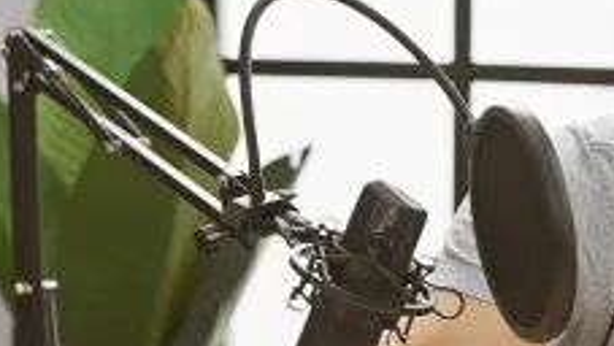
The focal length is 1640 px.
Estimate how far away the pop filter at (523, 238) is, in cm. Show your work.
Edge pixels: (504, 106), (543, 343)
Physical size ≈ 13.6 cm
Size in the image = √((543 - 504)² + (343 - 106)²) = 240 px
Depth = focal length · physical size / size in the image = 1640 · 13.6 / 240 = 92.9 cm
